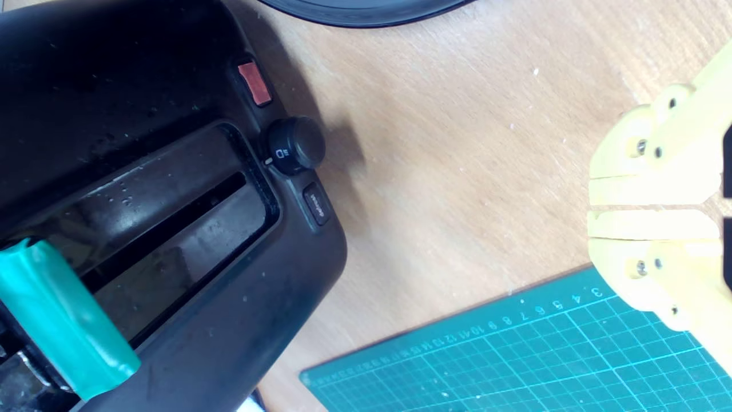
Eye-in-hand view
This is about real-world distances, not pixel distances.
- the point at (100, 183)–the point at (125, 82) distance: 55mm
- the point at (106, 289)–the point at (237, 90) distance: 139mm
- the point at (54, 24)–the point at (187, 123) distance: 73mm
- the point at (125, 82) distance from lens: 216mm
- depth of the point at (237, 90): 268mm
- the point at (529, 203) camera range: 288mm
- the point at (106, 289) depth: 195mm
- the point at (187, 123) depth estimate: 238mm
